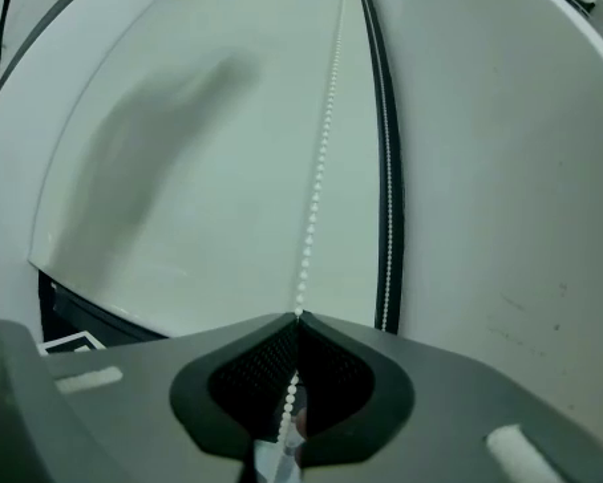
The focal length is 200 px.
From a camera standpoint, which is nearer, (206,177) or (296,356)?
(296,356)

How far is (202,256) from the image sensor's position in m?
0.193

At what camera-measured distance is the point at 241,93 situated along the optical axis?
0.739 feet

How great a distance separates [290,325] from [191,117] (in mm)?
276

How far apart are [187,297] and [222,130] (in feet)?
0.649

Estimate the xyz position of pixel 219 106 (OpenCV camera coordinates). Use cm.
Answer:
(-11.1, -17.7, 22.1)

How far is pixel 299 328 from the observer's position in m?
0.102

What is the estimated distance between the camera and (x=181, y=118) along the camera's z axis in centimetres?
21.6

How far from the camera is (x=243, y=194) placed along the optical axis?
20.8cm

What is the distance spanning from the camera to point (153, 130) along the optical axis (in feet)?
0.691

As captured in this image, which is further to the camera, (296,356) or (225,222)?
(225,222)

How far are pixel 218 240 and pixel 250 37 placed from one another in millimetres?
353

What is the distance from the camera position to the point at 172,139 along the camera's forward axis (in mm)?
211

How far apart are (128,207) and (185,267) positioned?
10.7cm

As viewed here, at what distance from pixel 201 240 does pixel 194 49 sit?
344mm

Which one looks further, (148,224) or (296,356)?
(148,224)

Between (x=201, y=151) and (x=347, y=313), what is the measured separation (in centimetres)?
24.8

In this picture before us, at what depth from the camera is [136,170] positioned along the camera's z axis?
0.196 m

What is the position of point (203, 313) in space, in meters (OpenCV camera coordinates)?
(-0.096, 0.073, 0.185)

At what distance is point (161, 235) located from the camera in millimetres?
195

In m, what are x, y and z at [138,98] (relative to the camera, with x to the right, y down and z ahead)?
(-0.261, -0.217, 0.218)
